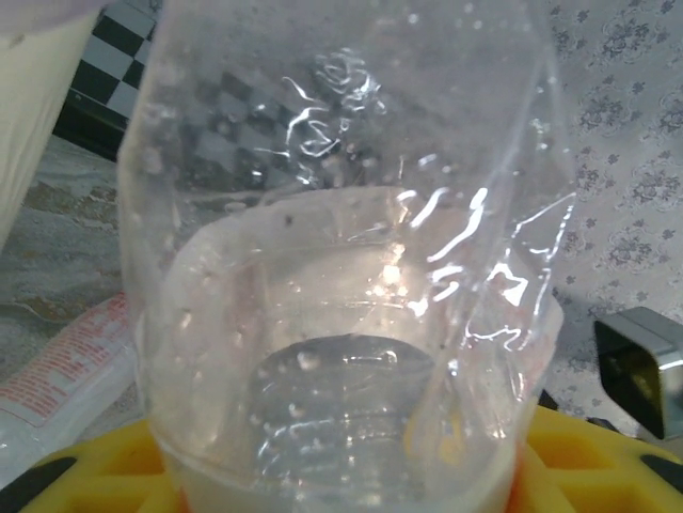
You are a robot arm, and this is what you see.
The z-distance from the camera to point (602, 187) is 551 mm.
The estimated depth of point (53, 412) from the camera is 219 mm.
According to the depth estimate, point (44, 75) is 140 mm from the camera.
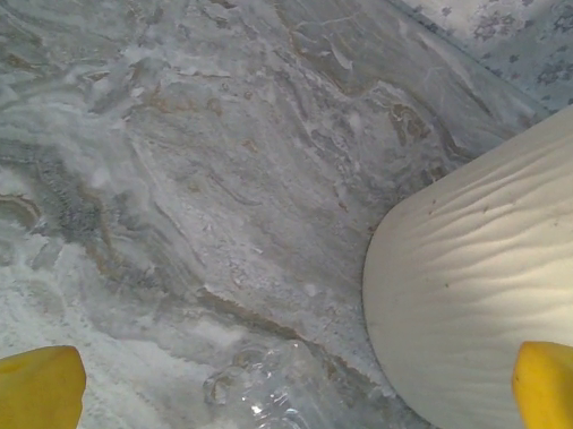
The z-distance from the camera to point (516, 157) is 256 mm.
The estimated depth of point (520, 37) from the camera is 534 mm.
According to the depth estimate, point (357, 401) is 347 mm from the camera.
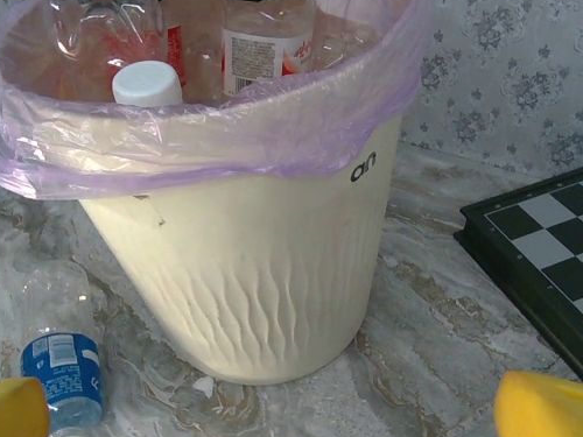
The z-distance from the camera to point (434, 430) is 375 mm.
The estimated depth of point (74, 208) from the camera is 603 mm.
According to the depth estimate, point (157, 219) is 232 mm from the camera.
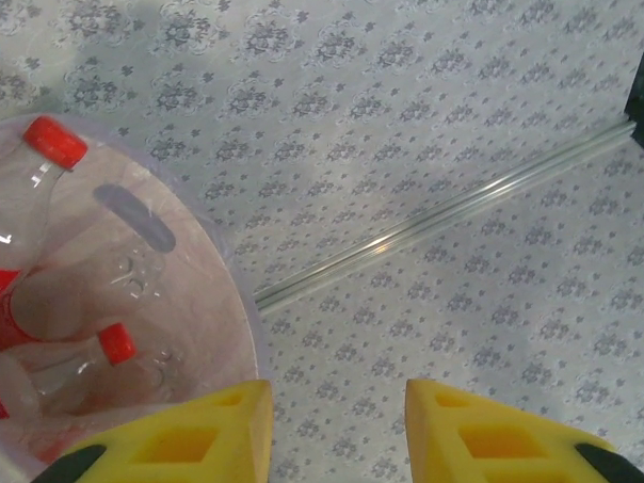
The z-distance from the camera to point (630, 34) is 636 mm.
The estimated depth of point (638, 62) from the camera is 690 mm.
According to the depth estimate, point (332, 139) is 643 mm from the camera.
